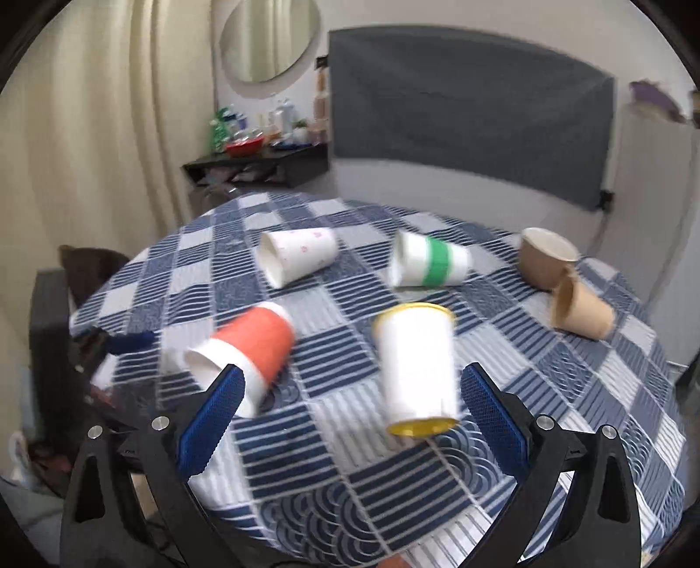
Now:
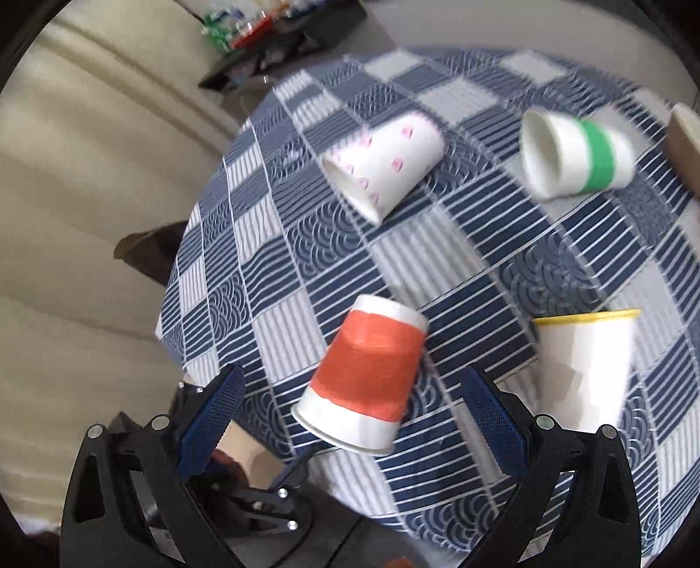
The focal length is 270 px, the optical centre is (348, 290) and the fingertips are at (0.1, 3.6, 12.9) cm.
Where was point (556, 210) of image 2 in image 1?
[406, 296]
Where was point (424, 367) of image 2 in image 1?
[287, 373]
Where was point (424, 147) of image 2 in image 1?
[324, 246]
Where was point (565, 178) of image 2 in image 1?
[408, 267]
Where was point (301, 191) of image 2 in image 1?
[232, 263]
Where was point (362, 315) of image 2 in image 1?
[255, 308]
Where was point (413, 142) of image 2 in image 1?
[319, 241]
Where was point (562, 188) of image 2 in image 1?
[407, 276]
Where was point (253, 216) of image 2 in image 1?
[190, 268]
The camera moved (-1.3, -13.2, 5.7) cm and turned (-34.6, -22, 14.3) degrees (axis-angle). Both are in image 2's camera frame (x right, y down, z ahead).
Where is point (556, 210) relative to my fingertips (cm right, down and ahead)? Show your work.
Match in image 1: (406, 296)
Lens distortion: too large to triangulate
Depth by eye ≈ 16.5 cm
Right of the camera ≈ 17.1 cm
Down from the camera ≈ -6.6 cm
Offset = (right, down, depth) - fingertips = (17.1, -6.6, 16.5) - (0.1, 3.6, 12.9) = (17.0, -10.2, 3.6) cm
Would the fingertips close on that exact spot? no
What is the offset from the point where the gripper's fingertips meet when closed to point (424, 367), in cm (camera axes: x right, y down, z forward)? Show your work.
Match in image 1: (287, 373)
Lens distortion: small
Corrected for the turn = (287, 373) rotated by (34.6, 22, -14.3) degrees = (395, 203)
Parallax in y = 203 - 367 = -164 px
Pixels from centre = 203 - 290 = -87 px
Depth = (focal length * move down - pixels from centre * move ahead) / parallax = (270 * (-13.2) - (-87) * 5.7) / (-164) = (-3564 - (-495.9)) / (-164) = -3068.1 / (-164) = 18.7 cm
Right of the camera ≈ 5.6 cm
Down from the camera ≈ 5.6 cm
Offset = (right, down, depth) - fingertips = (5.6, 5.6, 18.7) - (0.1, 3.6, 12.9) = (5.5, 2.0, 5.8) cm
Would the fingertips close on that exact spot? no
